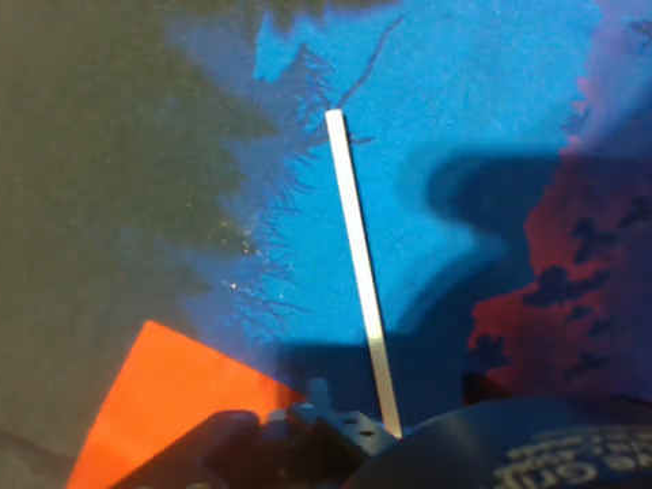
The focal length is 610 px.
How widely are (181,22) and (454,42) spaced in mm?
104

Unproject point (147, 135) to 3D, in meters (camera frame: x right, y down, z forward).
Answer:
(-0.069, -0.042, 0.235)

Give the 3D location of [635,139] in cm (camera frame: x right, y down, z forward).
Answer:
(11.5, -3.9, 23.7)

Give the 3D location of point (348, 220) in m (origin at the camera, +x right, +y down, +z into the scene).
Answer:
(0.009, -0.009, 0.237)

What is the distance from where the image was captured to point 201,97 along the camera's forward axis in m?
0.235

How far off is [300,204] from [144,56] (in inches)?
3.26

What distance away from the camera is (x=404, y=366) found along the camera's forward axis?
9.45 inches

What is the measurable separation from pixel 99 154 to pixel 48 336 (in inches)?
2.94

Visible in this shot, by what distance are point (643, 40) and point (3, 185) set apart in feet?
0.818

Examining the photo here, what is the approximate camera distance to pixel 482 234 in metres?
0.238

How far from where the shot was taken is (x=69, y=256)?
23.7cm

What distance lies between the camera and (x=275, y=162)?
23.7 centimetres

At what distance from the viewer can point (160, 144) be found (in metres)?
0.236

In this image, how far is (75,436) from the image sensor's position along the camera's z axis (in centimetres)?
23.9

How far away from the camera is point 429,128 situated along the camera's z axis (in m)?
0.237

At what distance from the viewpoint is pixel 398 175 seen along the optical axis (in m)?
0.237

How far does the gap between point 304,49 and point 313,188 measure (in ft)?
0.173
